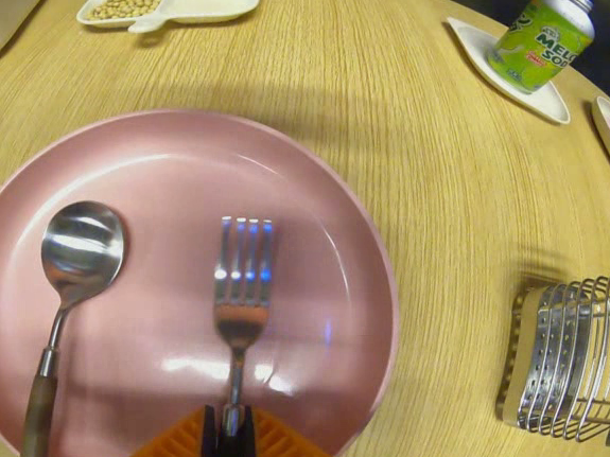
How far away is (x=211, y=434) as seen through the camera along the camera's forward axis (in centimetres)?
10.2

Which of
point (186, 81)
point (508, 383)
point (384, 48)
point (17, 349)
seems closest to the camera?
point (17, 349)

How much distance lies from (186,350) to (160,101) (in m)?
0.17

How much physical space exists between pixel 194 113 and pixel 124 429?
18.0cm

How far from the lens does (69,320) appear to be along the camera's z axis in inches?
5.29

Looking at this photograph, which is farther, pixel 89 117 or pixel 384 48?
pixel 384 48

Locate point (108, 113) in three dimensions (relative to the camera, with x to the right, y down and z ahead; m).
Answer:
(-0.118, -0.089, 0.185)

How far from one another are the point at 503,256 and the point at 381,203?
0.309 ft

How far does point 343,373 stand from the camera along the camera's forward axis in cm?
14.5

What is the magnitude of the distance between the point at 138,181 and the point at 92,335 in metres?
0.09

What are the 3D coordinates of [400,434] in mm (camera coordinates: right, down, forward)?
(60, 125, 155)

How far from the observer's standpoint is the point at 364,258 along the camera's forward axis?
0.16 meters

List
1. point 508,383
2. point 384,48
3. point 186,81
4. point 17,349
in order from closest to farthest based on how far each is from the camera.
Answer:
point 17,349 → point 508,383 → point 186,81 → point 384,48

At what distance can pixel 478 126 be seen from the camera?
0.768ft

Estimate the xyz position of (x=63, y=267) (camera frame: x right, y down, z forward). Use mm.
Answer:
(-114, 19, 135)

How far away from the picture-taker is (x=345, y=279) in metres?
0.16

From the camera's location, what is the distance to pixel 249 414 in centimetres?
12.0

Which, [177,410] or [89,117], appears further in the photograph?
[89,117]

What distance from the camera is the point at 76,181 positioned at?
0.496 feet

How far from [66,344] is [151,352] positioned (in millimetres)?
45

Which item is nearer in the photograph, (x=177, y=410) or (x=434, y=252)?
(x=177, y=410)

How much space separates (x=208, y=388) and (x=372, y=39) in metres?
0.31

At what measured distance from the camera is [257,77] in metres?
0.21
